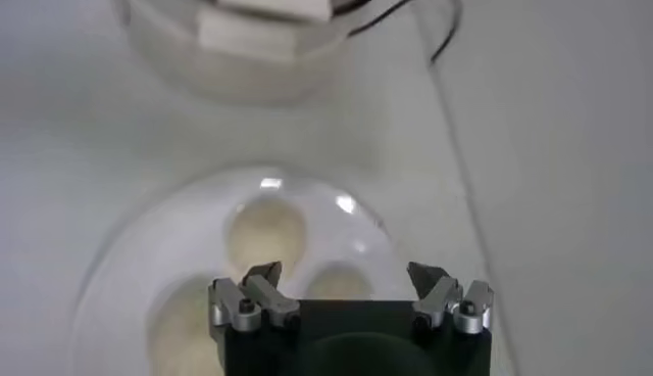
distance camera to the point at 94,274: 11.6 in
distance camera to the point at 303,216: 14.1 in
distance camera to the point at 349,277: 13.9 in
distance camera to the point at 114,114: 13.2 in
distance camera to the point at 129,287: 11.7 in
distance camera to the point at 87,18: 14.0 in
